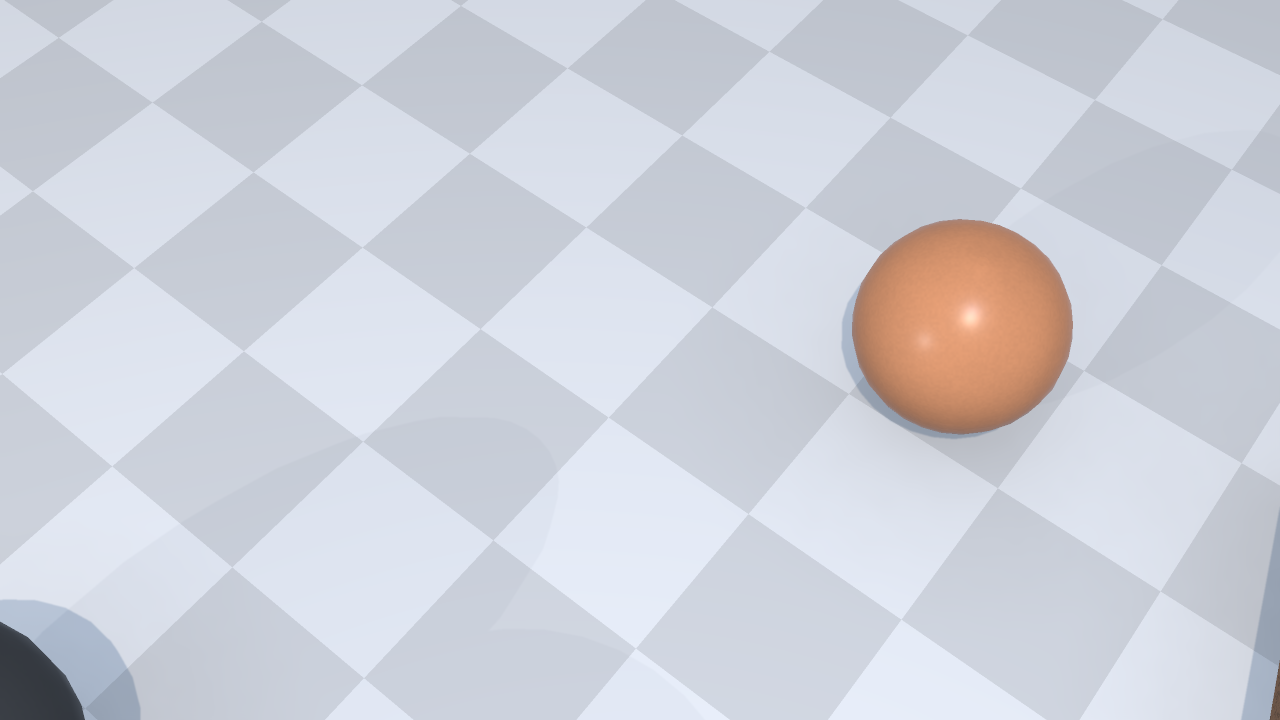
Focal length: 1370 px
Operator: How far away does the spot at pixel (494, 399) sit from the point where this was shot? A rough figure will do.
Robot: approximately 29 cm
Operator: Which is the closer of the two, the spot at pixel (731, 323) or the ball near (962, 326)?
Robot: the ball near (962, 326)
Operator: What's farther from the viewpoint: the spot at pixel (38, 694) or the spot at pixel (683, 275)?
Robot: the spot at pixel (683, 275)
